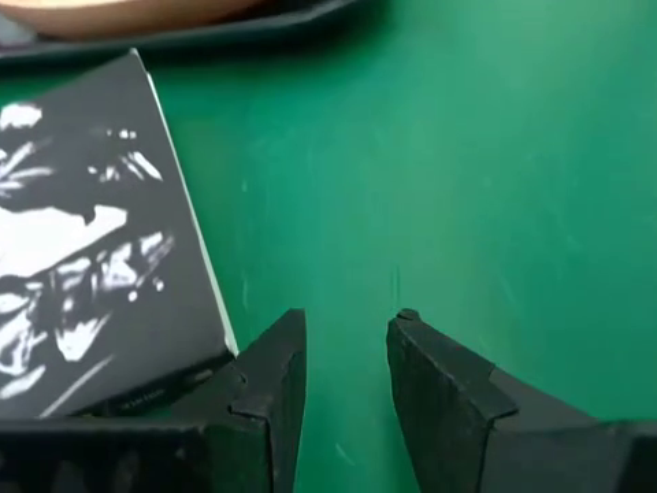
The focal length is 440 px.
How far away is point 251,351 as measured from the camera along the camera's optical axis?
78 millimetres

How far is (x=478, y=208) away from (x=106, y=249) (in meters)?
0.128

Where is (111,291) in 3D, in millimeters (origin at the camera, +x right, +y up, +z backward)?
(-67, -14, -133)

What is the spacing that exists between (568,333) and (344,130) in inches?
4.40

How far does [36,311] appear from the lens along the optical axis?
0.432 feet

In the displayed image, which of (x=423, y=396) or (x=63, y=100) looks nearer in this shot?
(x=423, y=396)

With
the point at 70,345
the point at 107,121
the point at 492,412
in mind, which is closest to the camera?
the point at 492,412

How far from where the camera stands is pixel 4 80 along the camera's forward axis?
0.814 feet

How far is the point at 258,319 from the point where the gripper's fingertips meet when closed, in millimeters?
50

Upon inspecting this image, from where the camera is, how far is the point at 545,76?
19.0 cm

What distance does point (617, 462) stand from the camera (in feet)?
0.127

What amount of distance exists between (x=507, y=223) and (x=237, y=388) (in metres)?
0.120

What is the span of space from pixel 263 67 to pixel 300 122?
4.6cm

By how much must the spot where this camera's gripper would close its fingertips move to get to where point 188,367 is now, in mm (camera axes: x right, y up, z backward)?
(-43, -13, -10)

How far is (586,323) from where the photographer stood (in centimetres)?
13.4

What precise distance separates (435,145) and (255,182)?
7.4 centimetres

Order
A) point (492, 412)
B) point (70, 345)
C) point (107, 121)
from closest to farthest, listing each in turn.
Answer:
point (492, 412)
point (70, 345)
point (107, 121)

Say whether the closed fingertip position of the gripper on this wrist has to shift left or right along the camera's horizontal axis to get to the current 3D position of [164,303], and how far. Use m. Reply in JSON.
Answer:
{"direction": "left", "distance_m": 0.053}

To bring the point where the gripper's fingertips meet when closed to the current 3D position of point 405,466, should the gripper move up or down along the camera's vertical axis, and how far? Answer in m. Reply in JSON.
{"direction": "down", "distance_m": 0.039}

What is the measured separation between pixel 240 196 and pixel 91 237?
5.8 centimetres

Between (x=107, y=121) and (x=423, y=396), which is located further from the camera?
(x=107, y=121)

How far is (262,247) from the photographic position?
0.164 metres

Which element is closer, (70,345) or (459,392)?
(459,392)

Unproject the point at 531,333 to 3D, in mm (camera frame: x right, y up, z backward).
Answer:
(60, -26, -134)

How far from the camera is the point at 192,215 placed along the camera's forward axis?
146 millimetres

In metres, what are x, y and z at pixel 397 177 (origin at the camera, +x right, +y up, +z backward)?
(0.026, 0.027, -0.173)

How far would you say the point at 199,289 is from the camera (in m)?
0.131
